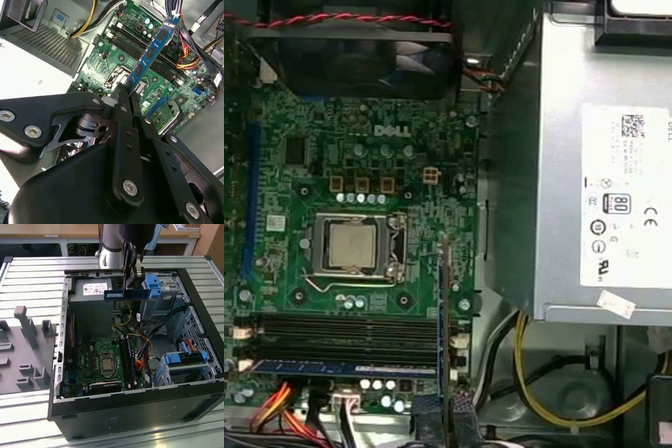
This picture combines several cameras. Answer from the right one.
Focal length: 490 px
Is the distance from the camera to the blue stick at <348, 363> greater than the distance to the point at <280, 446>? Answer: Yes.
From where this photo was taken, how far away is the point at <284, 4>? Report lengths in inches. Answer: 8.2
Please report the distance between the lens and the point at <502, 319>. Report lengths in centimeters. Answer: 35.7
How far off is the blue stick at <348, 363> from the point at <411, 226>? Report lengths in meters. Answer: 0.104
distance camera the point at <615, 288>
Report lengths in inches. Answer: 8.4
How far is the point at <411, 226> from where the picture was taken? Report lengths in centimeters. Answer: 34.7
